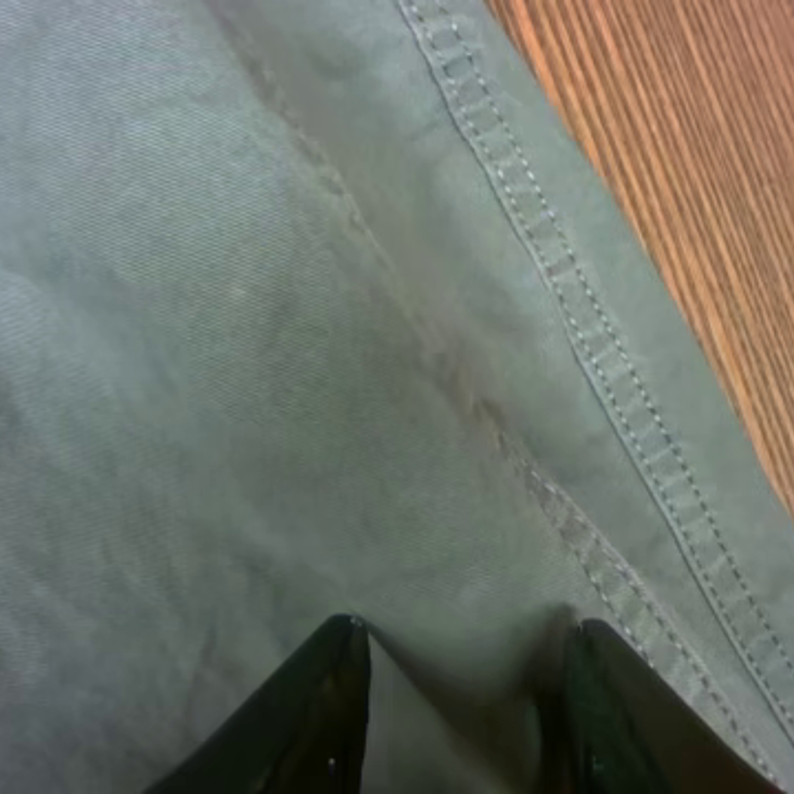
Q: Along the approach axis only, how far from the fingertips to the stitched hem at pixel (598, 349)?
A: About 2.7 in.
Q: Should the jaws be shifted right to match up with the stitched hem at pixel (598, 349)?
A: Yes
